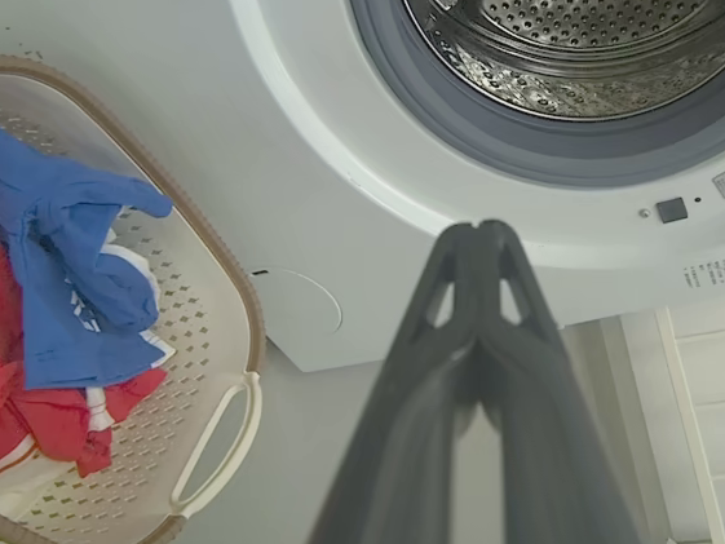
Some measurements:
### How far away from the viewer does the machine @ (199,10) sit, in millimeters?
471 mm.

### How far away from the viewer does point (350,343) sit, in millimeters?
716 mm.

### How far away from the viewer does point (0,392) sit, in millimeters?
426 mm.

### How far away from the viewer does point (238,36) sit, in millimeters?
476 mm.

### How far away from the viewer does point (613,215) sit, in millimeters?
514 mm.

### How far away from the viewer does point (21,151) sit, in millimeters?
414 mm.

